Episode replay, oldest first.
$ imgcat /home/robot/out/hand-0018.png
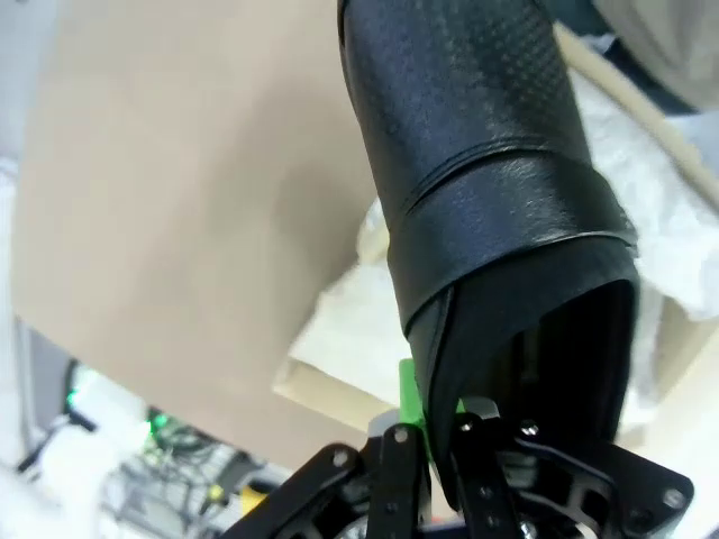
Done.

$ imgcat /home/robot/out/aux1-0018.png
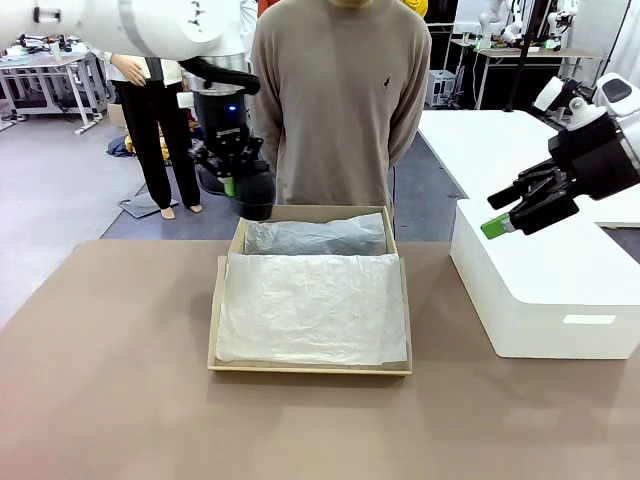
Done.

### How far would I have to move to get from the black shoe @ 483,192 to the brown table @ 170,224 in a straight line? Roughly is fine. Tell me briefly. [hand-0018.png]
About 38 centimeters, straight-line.

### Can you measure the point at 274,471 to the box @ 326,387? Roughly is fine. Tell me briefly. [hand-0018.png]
Just about 41 centimeters.

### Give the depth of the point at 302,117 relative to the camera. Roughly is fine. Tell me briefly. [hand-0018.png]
That's 35 centimeters.

